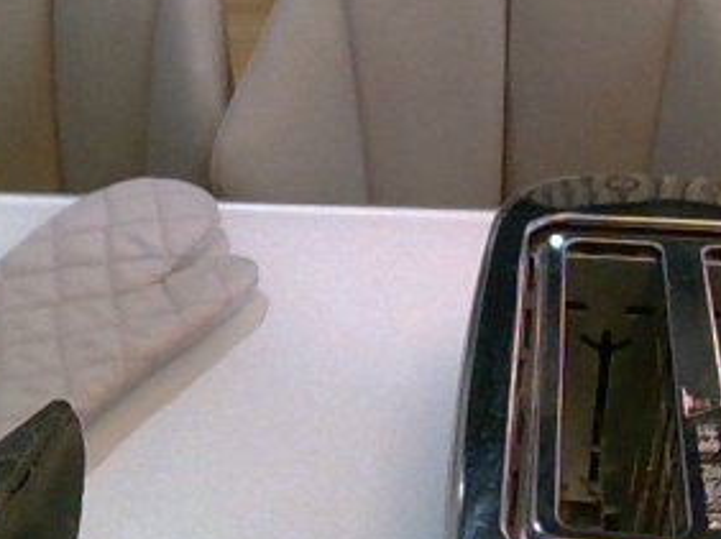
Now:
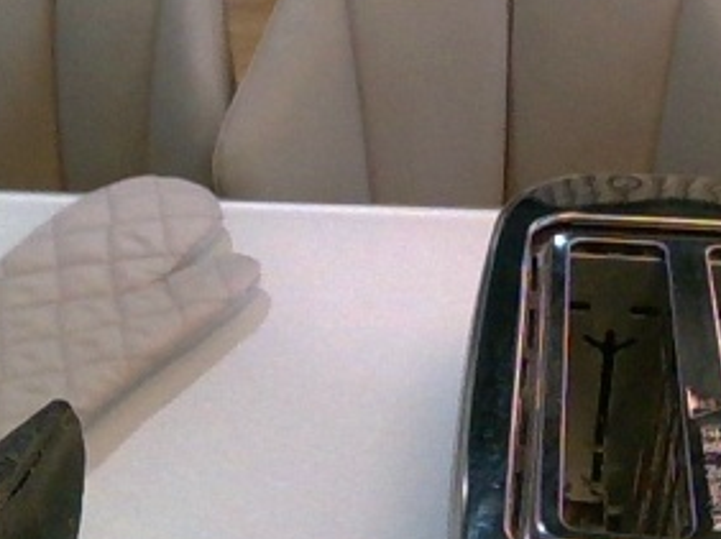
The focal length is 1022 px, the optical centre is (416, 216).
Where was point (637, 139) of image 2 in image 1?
[635, 140]
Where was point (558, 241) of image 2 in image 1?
[555, 241]
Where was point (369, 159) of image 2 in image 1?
[367, 161]
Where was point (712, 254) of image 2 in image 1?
[707, 254]
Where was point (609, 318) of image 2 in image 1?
[606, 318]
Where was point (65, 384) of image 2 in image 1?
[63, 385]
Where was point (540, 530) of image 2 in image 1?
[536, 529]
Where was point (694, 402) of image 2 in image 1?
[689, 401]
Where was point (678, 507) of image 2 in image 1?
[674, 506]
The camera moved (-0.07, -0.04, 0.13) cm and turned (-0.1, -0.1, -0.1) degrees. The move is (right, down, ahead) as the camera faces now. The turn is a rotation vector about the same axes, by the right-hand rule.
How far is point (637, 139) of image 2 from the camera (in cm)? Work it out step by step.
Same point in image 1: (635, 140)
Lens distortion: small
With the camera's turn undone = (635, 140) rotated by (0.1, 0.1, 0.1) degrees = (637, 139)
Disparity in x = 637 - 637 = 0 px, too small to triangulate
Estimated depth ~ 90.4 cm
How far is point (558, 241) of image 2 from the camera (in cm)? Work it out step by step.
Same point in image 1: (555, 241)
Lens distortion: small
With the camera's turn undone = (555, 241) rotated by (0.1, 0.1, 0.1) degrees = (557, 239)
Disparity in y = 239 - 241 = -2 px, too small to triangulate
Estimated depth ~ 40.2 cm
